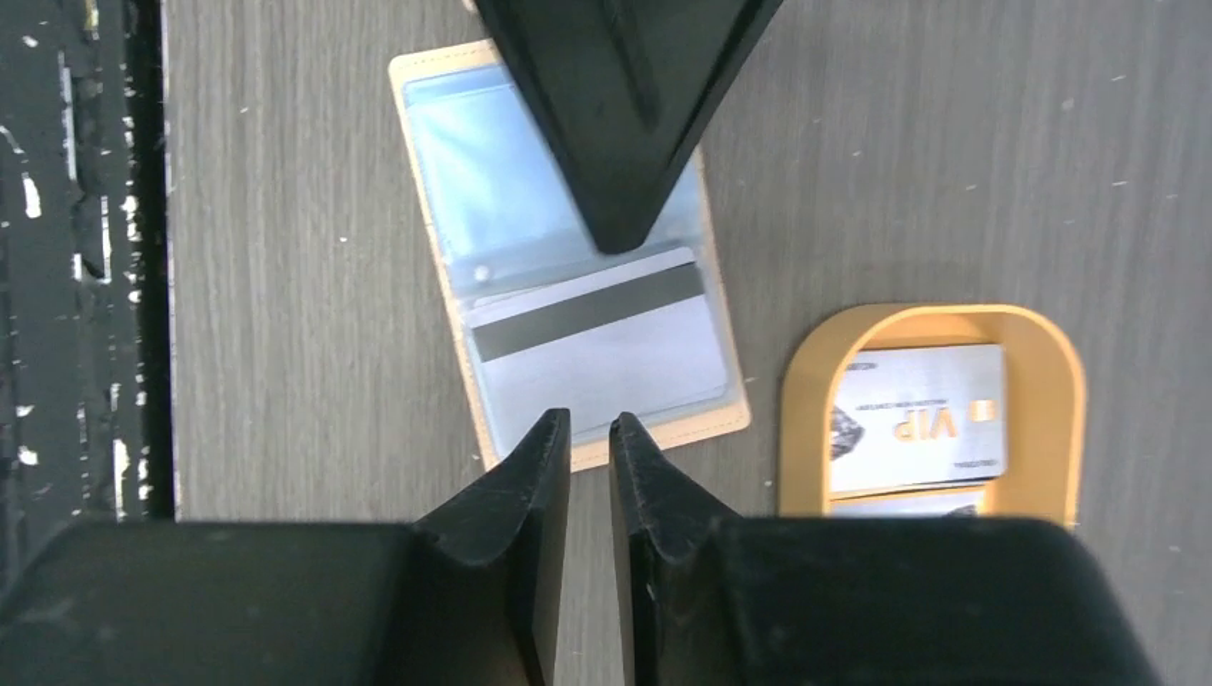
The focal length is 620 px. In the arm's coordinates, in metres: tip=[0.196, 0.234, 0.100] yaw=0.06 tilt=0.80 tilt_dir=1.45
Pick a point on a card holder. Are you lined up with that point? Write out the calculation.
Card holder: pixel (590, 332)
Where the gripper would land, going straight down: (550, 379)
Gap right in the image ≈ 0.015 m
Gap up in the image ≈ 0.017 m
Image right, in the arm's axes = (cos(yaw), sin(yaw)) = (cos(0.06), sin(0.06)) = (0.998, 0.060)
Image up, in the arm's axes = (-sin(yaw), cos(yaw)) = (-0.060, 0.998)
Move = gap right · image right + gap up · image up = 0.015 · (0.998, 0.060) + 0.017 · (-0.060, 0.998) = (0.014, 0.018) m
Target = tip + move = (0.196, 0.234) + (0.014, 0.018) = (0.210, 0.252) m
Distance to move = √(0.014² + 0.018²) = 0.023 m
Lined up (within 0.02 m)? 0.023 ≥ 0.02, so no
